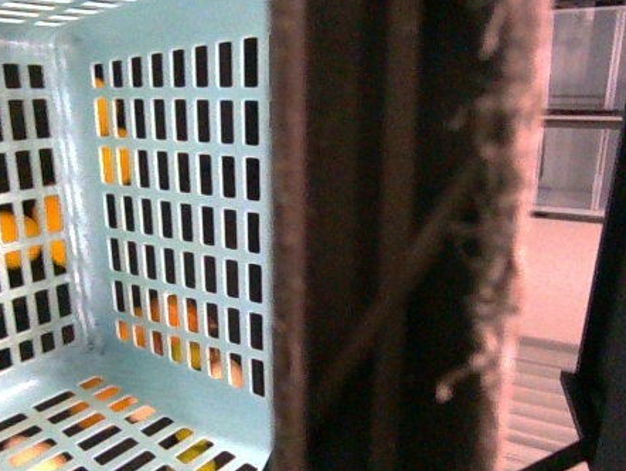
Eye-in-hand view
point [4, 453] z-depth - 11 inches
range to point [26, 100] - 12 inches
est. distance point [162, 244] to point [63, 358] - 4 inches
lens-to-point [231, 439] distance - 12 inches
